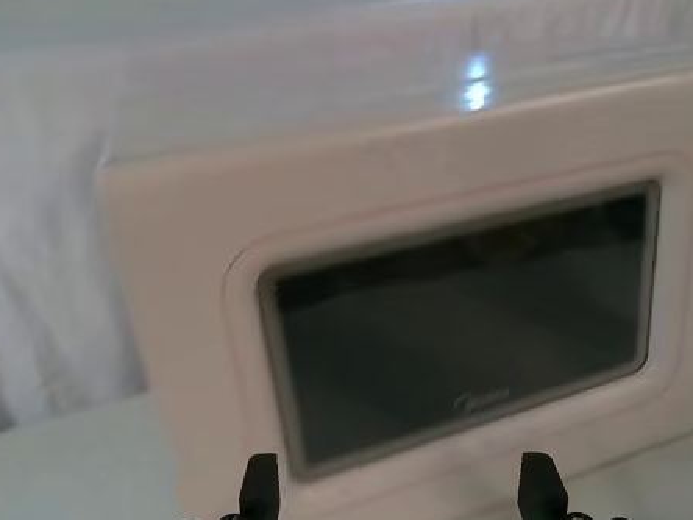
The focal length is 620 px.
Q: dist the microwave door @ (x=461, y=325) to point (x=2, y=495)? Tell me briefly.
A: Somewhere around 37.0 cm.
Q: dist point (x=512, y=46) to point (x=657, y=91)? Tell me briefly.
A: Somewhere around 37.2 cm.
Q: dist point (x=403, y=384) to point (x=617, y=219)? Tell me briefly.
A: Somewhere around 14.6 cm.
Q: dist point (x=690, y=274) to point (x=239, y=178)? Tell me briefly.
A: Somewhere around 27.0 cm.
